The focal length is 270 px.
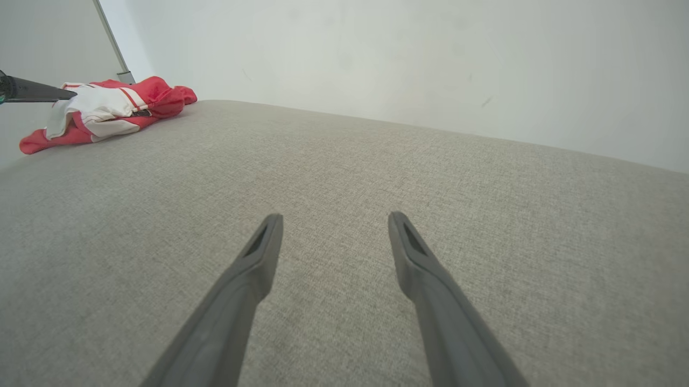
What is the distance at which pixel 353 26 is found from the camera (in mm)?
485

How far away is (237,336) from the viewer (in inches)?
2.73

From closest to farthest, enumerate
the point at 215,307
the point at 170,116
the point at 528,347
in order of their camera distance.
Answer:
the point at 215,307 < the point at 528,347 < the point at 170,116

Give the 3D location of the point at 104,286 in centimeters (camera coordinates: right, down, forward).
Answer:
(-13.4, 4.1, 14.2)

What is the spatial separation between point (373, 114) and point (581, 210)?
0.45 meters

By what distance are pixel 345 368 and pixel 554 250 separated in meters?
0.12

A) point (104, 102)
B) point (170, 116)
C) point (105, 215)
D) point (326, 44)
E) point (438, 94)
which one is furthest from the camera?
point (326, 44)

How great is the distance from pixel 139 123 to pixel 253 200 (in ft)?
0.95

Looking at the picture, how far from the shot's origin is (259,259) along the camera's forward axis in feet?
0.28

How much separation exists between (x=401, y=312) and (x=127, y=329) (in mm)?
129

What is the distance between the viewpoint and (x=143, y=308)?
0.422 feet

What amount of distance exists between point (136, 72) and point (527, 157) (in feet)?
4.21

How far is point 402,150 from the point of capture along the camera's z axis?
0.804 ft

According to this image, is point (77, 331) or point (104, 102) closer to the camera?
point (77, 331)

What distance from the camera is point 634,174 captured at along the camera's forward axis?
0.653 feet

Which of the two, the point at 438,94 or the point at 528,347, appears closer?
the point at 528,347

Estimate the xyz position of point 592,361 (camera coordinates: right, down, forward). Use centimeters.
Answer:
(9.1, 5.5, 9.2)

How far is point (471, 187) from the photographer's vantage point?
0.18 meters

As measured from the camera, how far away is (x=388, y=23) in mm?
452

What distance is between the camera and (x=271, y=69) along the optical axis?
0.64 meters

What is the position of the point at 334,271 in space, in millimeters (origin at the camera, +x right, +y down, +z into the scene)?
(-5, 30, 134)

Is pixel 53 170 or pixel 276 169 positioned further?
pixel 53 170

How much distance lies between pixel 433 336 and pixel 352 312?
5.3 cm
